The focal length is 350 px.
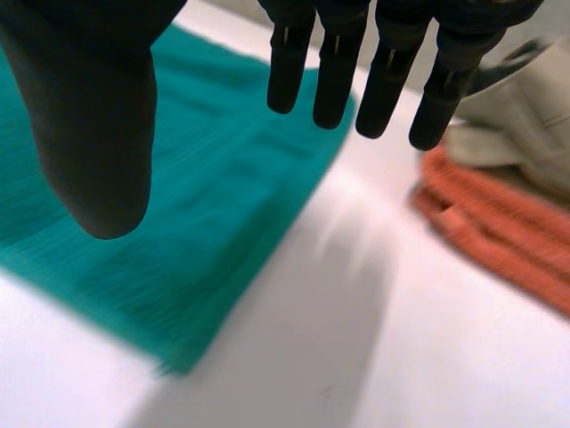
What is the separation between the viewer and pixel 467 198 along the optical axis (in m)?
0.244

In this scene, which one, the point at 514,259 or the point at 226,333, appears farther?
the point at 514,259

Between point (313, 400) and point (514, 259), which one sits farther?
point (514, 259)

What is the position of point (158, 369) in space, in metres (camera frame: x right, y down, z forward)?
(-0.049, 0.063, 0.139)

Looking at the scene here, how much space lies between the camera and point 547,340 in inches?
8.53

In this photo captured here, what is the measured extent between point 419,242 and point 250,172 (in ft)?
0.443

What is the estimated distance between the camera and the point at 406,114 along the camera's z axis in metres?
0.490

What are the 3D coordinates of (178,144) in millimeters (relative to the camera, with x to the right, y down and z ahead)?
(-79, -50, 267)

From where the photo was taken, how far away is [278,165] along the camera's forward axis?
0.928 feet

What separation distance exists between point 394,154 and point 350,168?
0.079 meters

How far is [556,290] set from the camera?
0.229 metres

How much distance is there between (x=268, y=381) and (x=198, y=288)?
56mm

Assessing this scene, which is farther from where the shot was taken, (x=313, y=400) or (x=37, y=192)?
(x=37, y=192)

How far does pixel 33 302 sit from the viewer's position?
0.473ft

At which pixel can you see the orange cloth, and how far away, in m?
(499, 232), 0.235 m

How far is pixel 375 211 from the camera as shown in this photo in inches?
10.70

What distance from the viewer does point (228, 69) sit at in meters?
0.414

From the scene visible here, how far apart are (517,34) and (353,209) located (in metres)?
0.483
